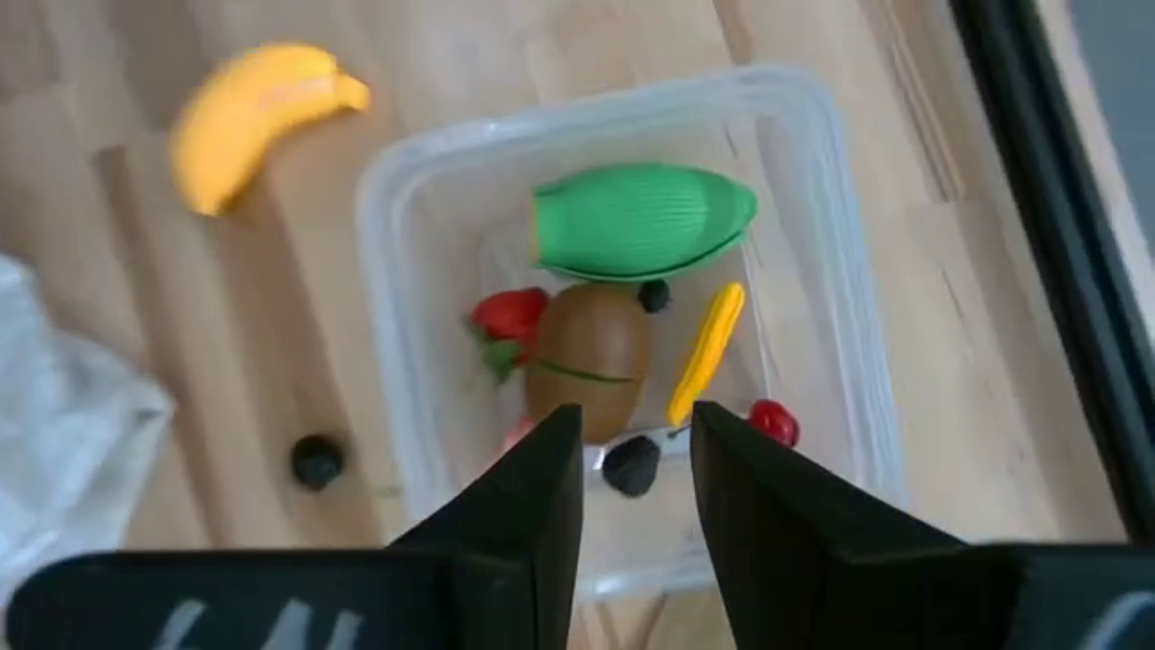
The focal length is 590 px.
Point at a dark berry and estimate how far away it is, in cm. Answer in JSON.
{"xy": [632, 459], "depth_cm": 24.9}
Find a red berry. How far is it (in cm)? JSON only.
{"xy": [784, 423], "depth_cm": 24.6}
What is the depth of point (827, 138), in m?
0.254
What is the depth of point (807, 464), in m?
0.078
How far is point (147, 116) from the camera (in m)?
0.280
